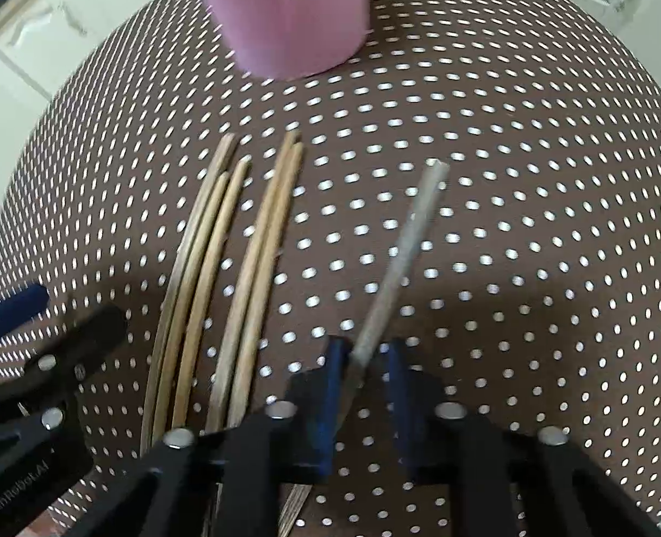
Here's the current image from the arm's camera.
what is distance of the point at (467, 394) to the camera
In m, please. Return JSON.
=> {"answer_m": 0.104}
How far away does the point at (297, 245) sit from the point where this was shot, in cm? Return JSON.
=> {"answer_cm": 12.4}
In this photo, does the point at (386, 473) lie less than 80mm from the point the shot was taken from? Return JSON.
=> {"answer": false}
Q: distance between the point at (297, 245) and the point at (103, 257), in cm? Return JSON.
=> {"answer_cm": 10.4}
